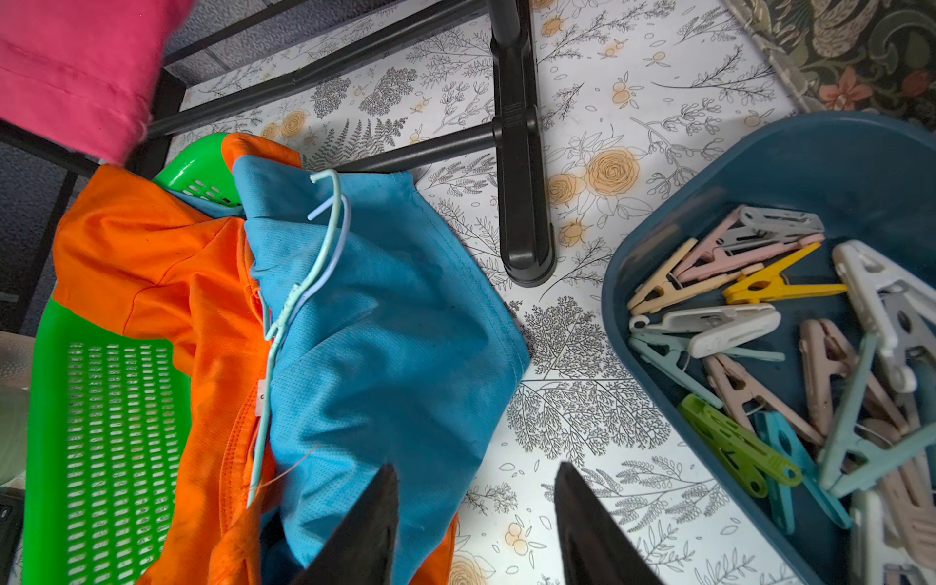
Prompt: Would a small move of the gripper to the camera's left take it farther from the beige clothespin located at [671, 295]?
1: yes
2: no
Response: 1

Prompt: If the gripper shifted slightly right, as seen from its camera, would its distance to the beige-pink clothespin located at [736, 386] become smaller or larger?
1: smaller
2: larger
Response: 1

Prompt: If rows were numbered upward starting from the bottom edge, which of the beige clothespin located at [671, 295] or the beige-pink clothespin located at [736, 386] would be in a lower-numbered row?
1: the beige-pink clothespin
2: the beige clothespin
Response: 1

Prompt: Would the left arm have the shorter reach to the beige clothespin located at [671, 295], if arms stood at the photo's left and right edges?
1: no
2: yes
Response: 1

